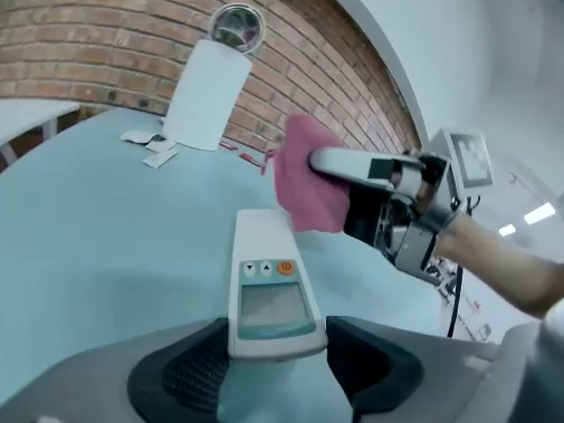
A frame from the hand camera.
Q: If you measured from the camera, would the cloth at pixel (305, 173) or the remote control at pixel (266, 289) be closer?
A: the remote control
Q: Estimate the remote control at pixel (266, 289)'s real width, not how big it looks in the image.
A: 51 mm
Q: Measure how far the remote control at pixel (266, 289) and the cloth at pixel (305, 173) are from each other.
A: 119 mm
